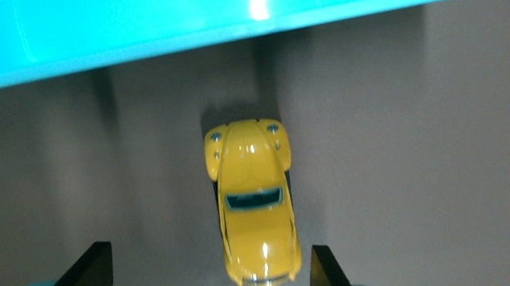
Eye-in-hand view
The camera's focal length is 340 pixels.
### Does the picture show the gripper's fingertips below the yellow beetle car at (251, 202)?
Yes.

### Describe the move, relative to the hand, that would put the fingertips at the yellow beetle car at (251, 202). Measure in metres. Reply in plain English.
Relative to the gripper's fingertips, the yellow beetle car at (251, 202) is positioned 0.020 meters right, 0.026 meters up and 0.017 meters forward.

